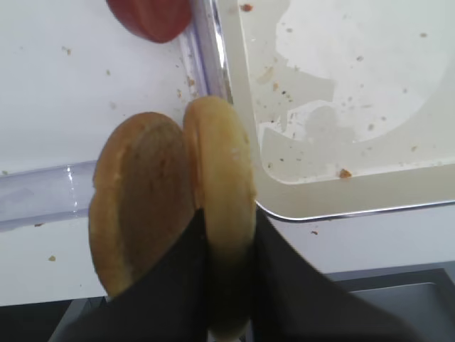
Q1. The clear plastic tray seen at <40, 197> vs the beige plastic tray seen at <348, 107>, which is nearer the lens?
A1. It's the beige plastic tray.

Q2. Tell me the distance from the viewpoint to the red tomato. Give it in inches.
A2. It's about 5.2 inches away.

